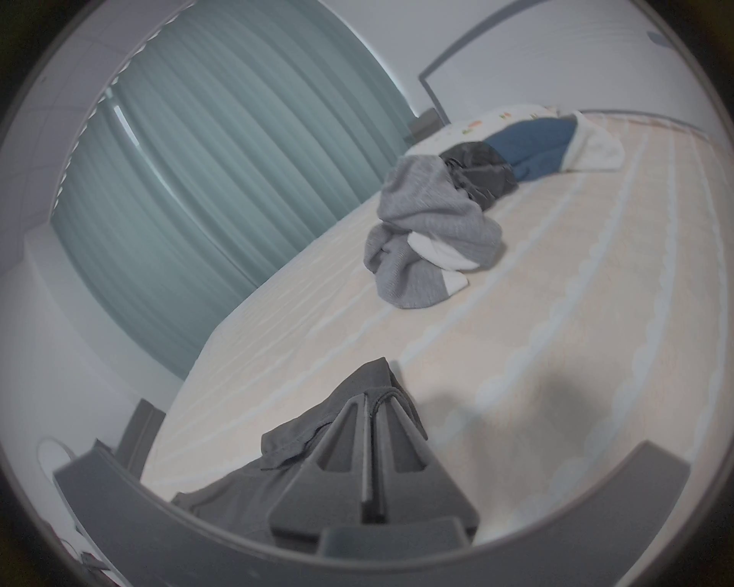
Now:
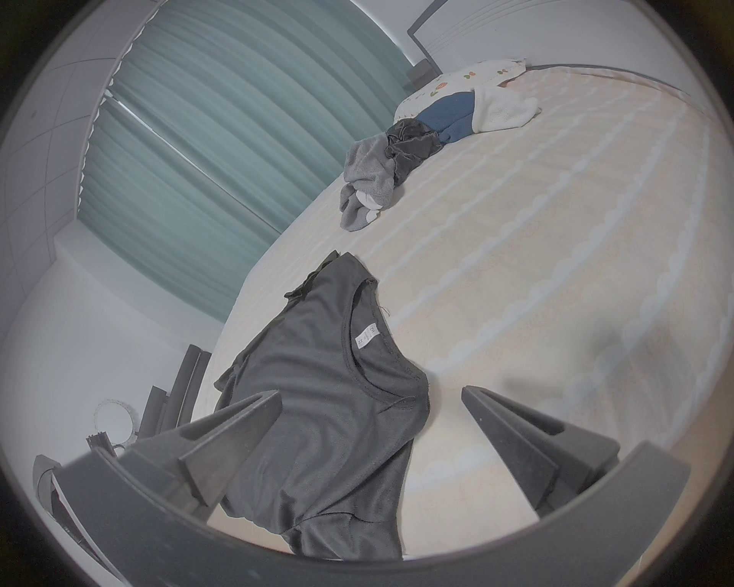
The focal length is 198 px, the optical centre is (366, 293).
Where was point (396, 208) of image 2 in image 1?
[508, 272]
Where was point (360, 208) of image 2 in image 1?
[416, 263]
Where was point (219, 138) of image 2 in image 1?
[205, 167]
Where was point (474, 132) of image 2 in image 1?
[560, 170]
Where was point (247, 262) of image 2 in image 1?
[216, 315]
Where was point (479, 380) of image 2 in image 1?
out of view
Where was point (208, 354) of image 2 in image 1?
[161, 414]
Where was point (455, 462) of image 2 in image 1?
out of view
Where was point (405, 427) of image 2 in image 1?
out of view
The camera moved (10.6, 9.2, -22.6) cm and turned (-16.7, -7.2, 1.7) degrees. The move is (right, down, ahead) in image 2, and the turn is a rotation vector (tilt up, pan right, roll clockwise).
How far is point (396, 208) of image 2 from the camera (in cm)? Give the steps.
Match in image 1: (508, 272)
Lens distortion: too large to triangulate
Depth by eye ≈ 36.6 cm
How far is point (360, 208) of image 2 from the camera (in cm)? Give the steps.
Match in image 1: (416, 263)
Lens distortion: small
With the camera's turn undone = (416, 263) rotated by (16.7, 7.2, -1.7) degrees = (448, 194)
Shift in x = 448 - 360 = 88 px
Pixels from centre = 448 - 366 = 82 px
Depth = (focal length · move right - pixels from centre · move ahead) / shift = (198 · 10.6 - 82 · (-22.6)) / 88 = (2098.8 - (-1853.2)) / 88 = 3952 / 88 = 44.9 cm
